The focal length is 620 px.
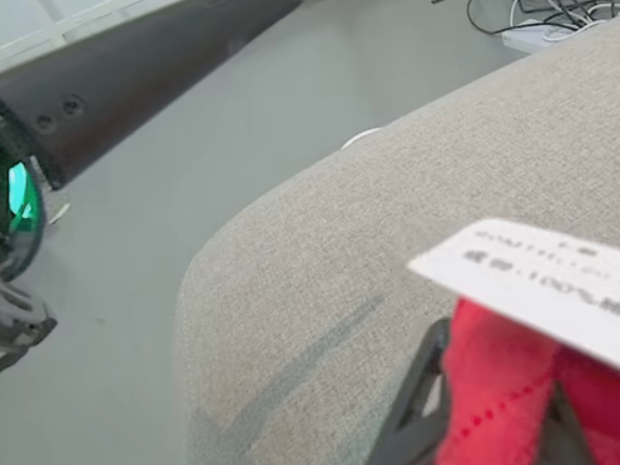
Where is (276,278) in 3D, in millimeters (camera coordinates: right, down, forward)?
(-16, 23, 323)

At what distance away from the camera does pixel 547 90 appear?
0.39 m

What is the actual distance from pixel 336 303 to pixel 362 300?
0.01 m

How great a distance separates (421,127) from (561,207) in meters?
0.16

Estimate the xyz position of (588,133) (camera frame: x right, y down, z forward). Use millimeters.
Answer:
(152, -56, 320)

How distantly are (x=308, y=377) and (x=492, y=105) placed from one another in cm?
23.2

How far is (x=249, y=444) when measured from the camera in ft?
0.79

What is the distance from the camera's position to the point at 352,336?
10.35 inches

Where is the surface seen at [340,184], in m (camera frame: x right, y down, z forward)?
(0.018, -0.029, 0.382)

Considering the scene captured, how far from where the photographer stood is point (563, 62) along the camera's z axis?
416 mm

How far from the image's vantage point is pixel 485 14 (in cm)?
173.9

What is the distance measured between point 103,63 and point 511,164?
232 mm

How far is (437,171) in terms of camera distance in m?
0.35

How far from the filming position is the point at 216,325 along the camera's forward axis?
312 mm

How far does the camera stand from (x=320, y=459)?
0.22 m

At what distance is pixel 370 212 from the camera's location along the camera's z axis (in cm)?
34.0

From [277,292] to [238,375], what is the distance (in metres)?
0.05
